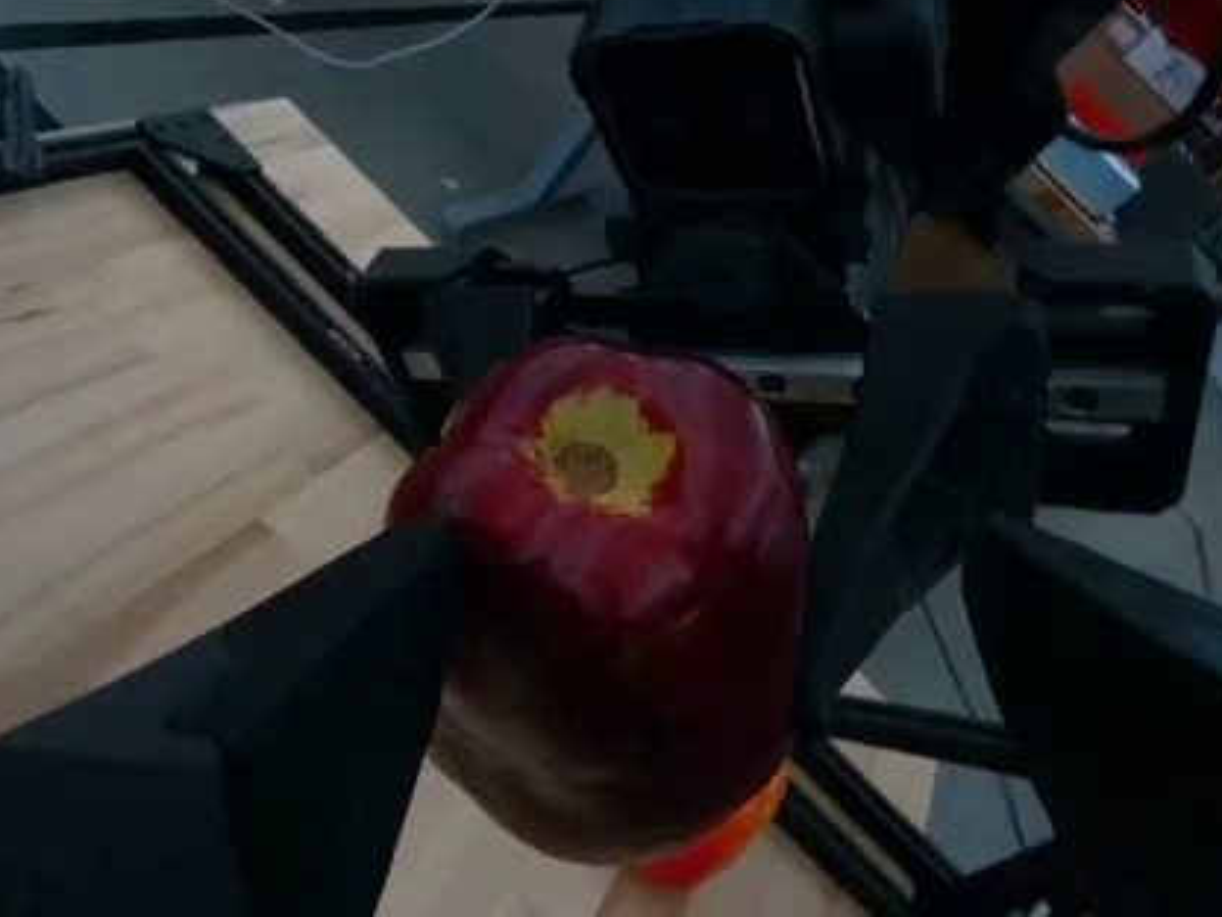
Teleop here, how wide is the red apple at (x=612, y=486) so I can set the jaws? No need to be exact.
Something like 4cm.
How far away from the viewer does the red apple at (x=612, y=486) sit? No need to be exact.
Looks like 11cm.
Compute the real length of the red apple at (x=612, y=486). No need to be exact.
Somewhere around 7cm.
